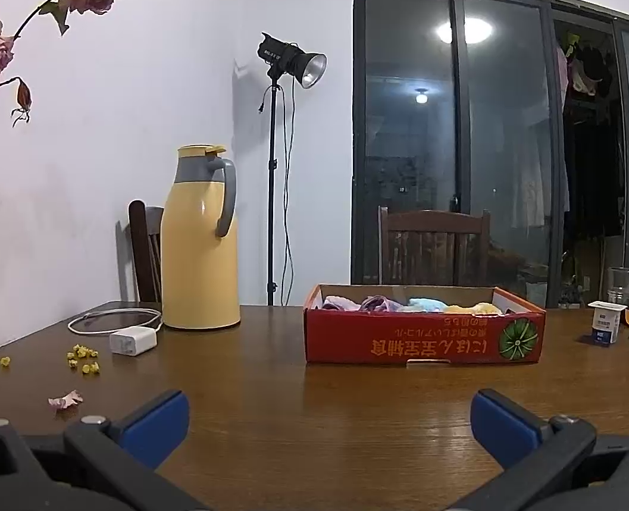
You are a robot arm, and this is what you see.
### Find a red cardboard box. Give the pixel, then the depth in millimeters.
(422, 342), 547 mm

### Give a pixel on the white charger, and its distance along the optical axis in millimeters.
(132, 342), 569 mm

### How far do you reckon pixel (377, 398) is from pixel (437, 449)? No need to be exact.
118 mm or so.

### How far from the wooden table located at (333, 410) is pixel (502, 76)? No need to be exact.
The distance is about 2393 mm.

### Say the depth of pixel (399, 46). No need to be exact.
Close to 2249 mm.

